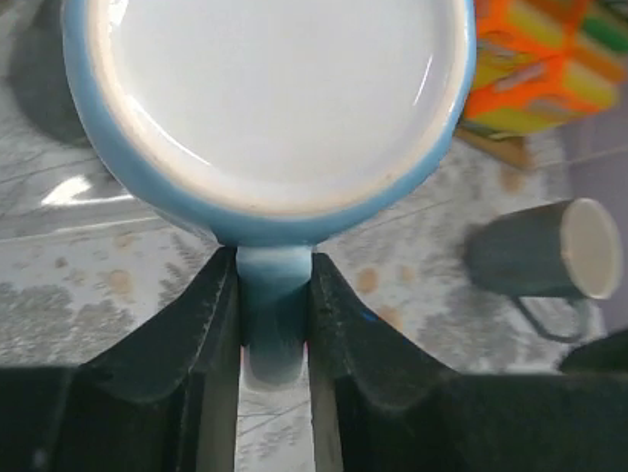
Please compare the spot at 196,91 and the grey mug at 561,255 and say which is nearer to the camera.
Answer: The spot at 196,91.
